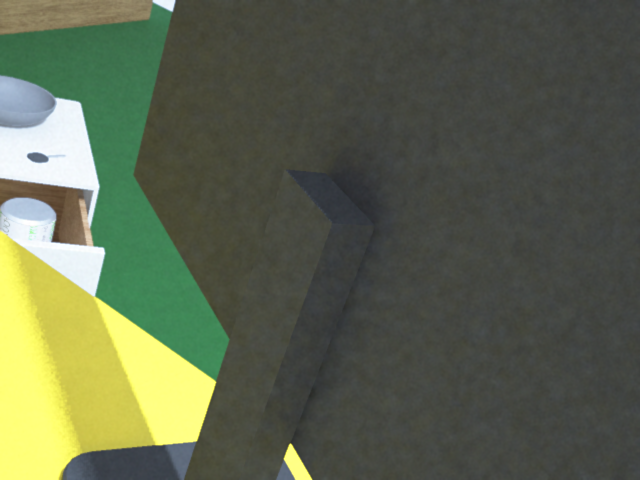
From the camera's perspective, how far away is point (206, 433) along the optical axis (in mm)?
506

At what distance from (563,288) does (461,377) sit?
0.068 metres

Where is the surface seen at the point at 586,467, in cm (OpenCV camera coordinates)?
(9.5, 8.1, 29.9)

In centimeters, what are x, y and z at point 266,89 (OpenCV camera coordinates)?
(-3.3, -9.2, 51.4)

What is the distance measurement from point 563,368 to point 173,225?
38.2 cm

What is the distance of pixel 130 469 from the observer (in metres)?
0.592

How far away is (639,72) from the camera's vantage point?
0.287m

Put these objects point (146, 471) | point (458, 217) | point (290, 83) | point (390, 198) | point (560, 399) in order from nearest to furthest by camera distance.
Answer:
point (560, 399) → point (458, 217) → point (390, 198) → point (290, 83) → point (146, 471)

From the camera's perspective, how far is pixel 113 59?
4282mm

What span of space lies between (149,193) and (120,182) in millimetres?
2509

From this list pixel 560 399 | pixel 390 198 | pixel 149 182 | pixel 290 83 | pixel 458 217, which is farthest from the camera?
pixel 149 182

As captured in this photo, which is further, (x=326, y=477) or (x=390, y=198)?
(x=326, y=477)

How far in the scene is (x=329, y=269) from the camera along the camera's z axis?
0.412m

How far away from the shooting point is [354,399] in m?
0.422

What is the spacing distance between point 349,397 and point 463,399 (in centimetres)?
8.6

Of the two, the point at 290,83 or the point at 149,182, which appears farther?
the point at 149,182

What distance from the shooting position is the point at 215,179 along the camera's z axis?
0.571 m

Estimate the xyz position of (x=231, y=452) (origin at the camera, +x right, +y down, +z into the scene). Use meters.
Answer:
(-0.050, 0.120, 0.477)

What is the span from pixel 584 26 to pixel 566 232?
2.97 inches

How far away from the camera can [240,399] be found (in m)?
0.470

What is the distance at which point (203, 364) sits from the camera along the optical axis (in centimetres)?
230.6

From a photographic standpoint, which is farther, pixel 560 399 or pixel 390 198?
pixel 390 198

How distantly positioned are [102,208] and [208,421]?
8.174 ft
